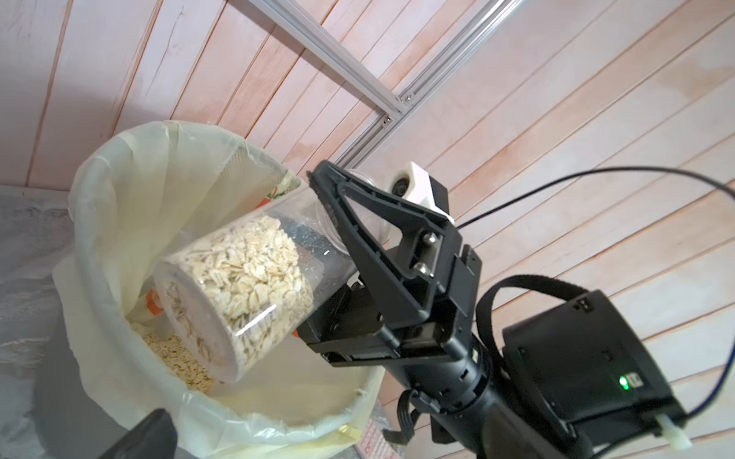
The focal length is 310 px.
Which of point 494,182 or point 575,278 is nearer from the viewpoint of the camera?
point 575,278

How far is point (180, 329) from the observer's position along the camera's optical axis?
0.415 feet

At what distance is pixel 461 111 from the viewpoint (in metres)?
0.690

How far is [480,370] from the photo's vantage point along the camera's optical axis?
0.178 metres

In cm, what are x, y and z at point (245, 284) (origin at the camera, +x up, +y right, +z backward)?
(-1.9, -4.5, -10.9)

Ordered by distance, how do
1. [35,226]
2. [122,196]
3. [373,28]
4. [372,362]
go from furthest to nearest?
[373,28] > [35,226] > [122,196] > [372,362]

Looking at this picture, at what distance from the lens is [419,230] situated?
0.167 meters

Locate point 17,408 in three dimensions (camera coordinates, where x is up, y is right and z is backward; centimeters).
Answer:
(-16.5, -34.5, -25.7)

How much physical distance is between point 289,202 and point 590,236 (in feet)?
2.031

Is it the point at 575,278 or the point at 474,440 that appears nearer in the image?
the point at 474,440

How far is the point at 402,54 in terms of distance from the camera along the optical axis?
0.631 metres

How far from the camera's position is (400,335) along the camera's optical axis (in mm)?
154

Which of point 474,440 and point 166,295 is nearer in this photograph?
point 166,295

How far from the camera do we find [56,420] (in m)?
0.272

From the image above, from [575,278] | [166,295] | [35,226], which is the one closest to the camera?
[166,295]

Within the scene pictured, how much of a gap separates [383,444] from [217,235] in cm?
62.3

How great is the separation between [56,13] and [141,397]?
394mm

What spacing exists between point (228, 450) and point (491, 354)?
16.2 centimetres

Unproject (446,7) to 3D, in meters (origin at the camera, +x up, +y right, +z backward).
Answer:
(0.375, 0.139, -0.600)

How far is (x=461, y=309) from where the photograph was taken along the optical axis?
151 millimetres

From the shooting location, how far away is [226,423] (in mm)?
143

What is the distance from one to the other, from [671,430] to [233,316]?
0.196m

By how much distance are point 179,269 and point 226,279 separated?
0.66 inches
